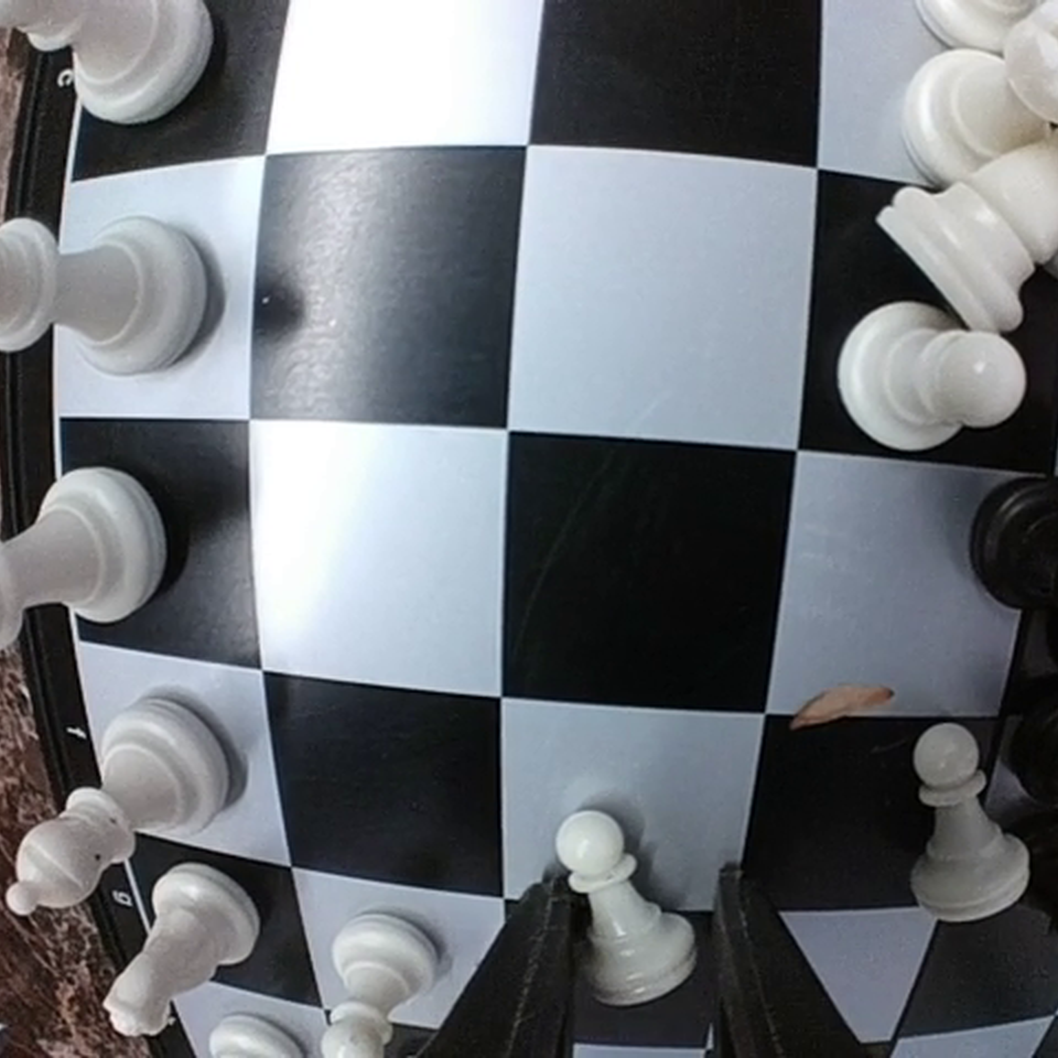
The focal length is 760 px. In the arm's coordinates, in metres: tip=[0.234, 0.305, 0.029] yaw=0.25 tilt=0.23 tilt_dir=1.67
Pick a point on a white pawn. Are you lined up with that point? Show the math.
White pawn: at (640, 959)
Spot straight below the gripper: (643, 914)
Error right in the picture ≈ 0.000 m
Error up in the picture ≈ 0.000 m
Picture right, in the arm's axes = (cos(yaw), sin(yaw)) = (cos(0.25), sin(0.25)) = (0.969, 0.247)
Picture up, in the arm's axes = (-sin(yaw), cos(yaw)) = (-0.247, 0.969)
Move = error right · picture right + error up · picture up = 0.000 · (0.969, 0.247) + 0.000 · (-0.247, 0.969) = (0.000, 0.000) m
New position = tip + move = (0.234, 0.305) + (0.000, 0.000) = (0.234, 0.305) m
Length of the move = √(0.000² + 0.000²) = 0.000 m
Lined up (within 0.02 m)? 0.000 < 0.02, so yes
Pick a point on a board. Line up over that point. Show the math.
Board: at (536, 519)
Spot straight below the gripper: (643, 914)
Error right in the picture ≈ -0.011 m
Error up in the picture ≈ 0.054 m
Picture right, in the arm's axes = (cos(yaw), sin(yaw)) = (cos(0.25), sin(0.25)) = (0.969, 0.247)
Picture up, in the arm's axes = (-sin(yaw), cos(yaw)) = (-0.247, 0.969)
Move = error right · picture right + error up · picture up = -0.011 · (0.969, 0.247) + 0.054 · (-0.247, 0.969) = (-0.024, 0.050) m
New position = tip + move = (0.234, 0.305) + (-0.024, 0.050) = (0.210, 0.355) m
Length of the move = √((-0.024)² + 0.050²) = 0.055 m
Lined up before moving (within 0.02 m)? 0.055 ≥ 0.02, so no
